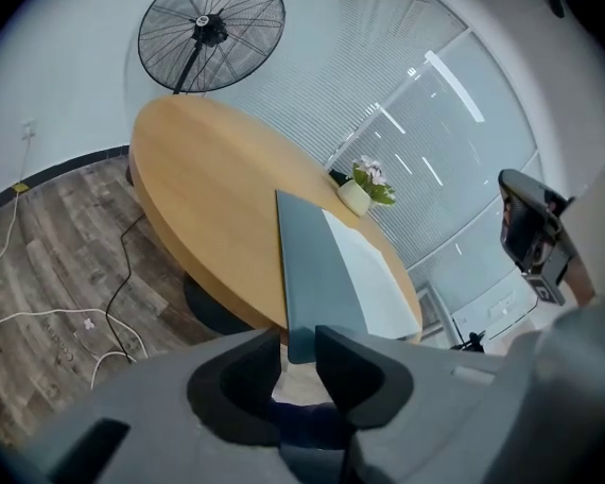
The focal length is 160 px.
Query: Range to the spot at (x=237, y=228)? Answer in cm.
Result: 12.1 cm.
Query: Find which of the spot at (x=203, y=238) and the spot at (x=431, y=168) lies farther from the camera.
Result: The spot at (x=431, y=168).
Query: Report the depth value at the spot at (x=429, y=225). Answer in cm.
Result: 106.4 cm.
